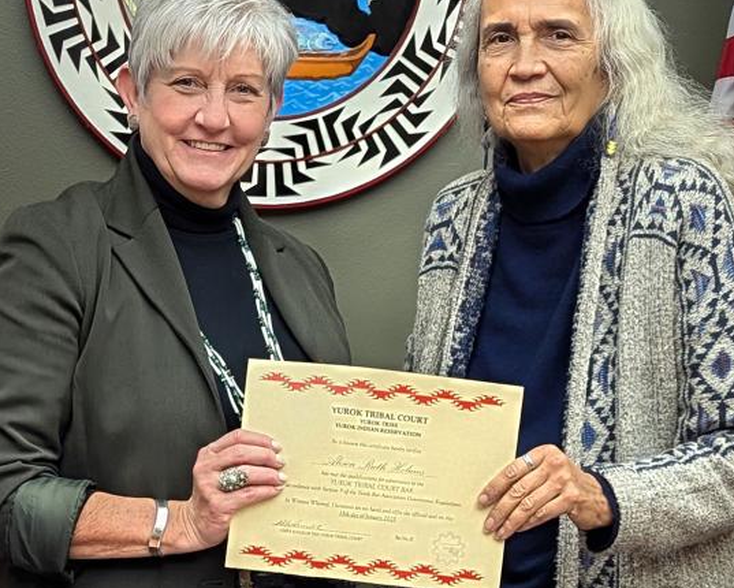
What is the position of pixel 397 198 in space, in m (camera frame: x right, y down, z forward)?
(0.07, -0.23, 3.02)

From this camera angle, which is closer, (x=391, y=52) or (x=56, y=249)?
(x=56, y=249)

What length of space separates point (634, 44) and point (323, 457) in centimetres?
78

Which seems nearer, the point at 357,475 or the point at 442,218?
the point at 357,475

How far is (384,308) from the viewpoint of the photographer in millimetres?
3066

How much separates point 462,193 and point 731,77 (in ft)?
3.21

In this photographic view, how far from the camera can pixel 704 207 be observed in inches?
65.7

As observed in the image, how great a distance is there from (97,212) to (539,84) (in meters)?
0.67

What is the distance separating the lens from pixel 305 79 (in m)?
2.94

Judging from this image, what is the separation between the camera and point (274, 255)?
1966 mm

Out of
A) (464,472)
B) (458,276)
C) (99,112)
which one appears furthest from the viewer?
(99,112)

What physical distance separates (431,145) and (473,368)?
122 centimetres

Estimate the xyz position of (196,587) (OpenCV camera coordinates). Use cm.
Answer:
(-23, 40, 167)

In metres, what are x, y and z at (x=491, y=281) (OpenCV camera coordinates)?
(0.19, -0.02, 1.90)

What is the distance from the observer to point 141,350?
167cm

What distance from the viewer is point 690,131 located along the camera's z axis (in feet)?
5.90

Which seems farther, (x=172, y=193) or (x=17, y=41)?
(x=17, y=41)

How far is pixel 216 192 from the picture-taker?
6.07 feet

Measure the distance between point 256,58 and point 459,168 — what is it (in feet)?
4.28

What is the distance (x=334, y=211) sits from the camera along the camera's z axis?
9.89 ft

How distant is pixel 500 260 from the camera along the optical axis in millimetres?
1900

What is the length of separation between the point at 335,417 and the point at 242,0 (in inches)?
24.7

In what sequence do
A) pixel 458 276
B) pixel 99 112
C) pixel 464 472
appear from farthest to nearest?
1. pixel 99 112
2. pixel 458 276
3. pixel 464 472
